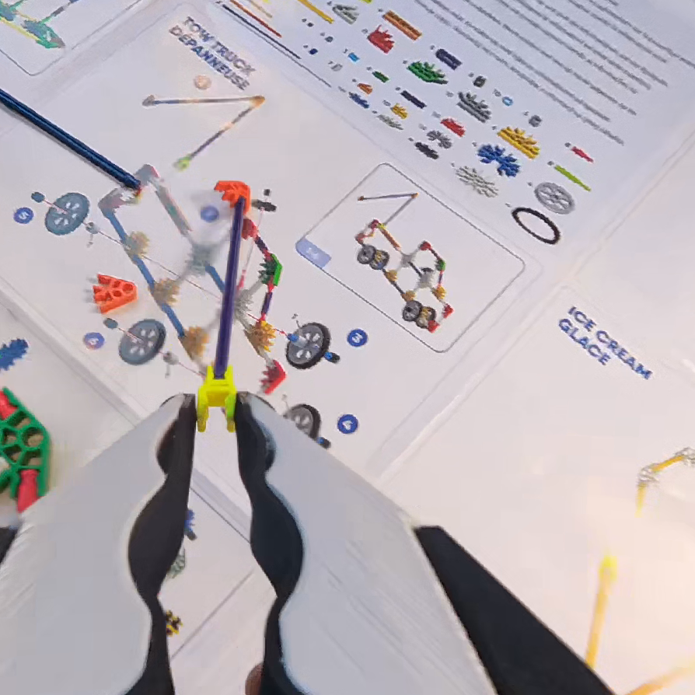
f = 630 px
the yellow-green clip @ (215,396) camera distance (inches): 6.0
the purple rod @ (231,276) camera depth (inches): 8.2
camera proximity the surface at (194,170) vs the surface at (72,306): surface at (72,306)
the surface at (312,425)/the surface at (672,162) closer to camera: surface at (312,425)
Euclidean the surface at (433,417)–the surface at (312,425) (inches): 1.6
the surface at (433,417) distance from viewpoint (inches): 8.3
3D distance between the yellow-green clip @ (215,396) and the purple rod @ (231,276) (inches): 2.6
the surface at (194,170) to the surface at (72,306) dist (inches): 2.8
